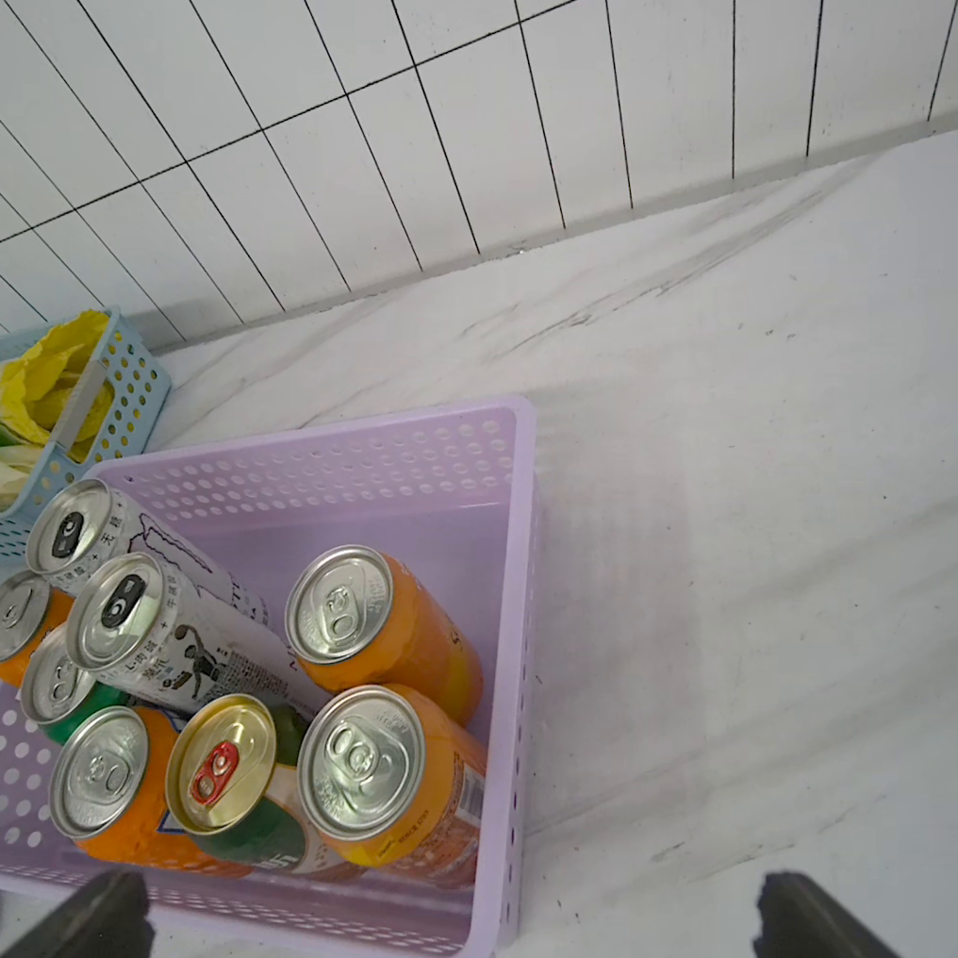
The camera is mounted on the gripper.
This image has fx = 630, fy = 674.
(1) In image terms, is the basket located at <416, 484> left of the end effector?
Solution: Yes
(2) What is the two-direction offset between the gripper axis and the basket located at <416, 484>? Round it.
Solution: 3 centimetres to the left, 7 centimetres down
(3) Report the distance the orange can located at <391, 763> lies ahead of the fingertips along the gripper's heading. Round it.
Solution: About 12 centimetres
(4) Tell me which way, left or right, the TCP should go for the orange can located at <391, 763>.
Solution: Left
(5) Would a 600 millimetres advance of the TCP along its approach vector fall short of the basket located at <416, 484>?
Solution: No
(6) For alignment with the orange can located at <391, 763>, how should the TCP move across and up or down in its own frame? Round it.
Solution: 2 centimetres to the left, 9 centimetres down
